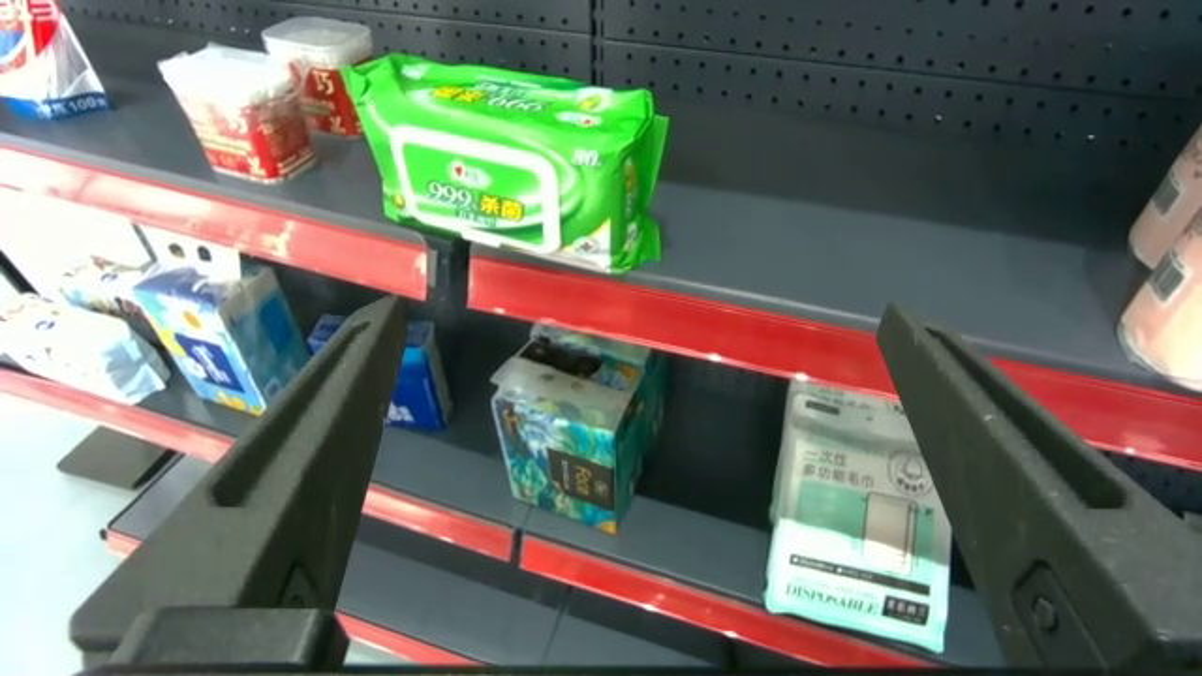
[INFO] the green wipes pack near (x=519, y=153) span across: 0.112 m
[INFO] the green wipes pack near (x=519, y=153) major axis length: 0.184 m
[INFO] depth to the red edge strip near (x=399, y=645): 0.969 m
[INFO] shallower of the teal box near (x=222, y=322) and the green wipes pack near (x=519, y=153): The green wipes pack
